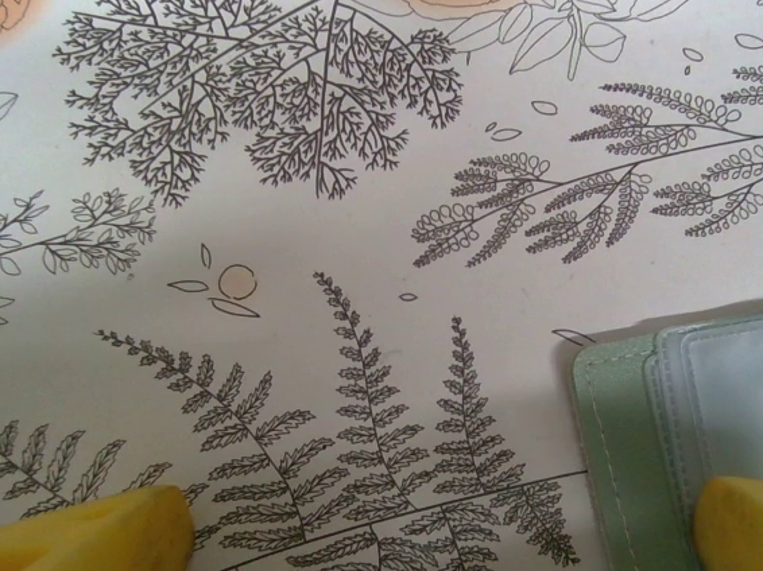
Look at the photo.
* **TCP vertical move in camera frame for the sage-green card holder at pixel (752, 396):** Up
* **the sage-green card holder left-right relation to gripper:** Right
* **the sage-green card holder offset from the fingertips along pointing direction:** 1.2 cm
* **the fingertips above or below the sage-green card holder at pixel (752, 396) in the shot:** Below
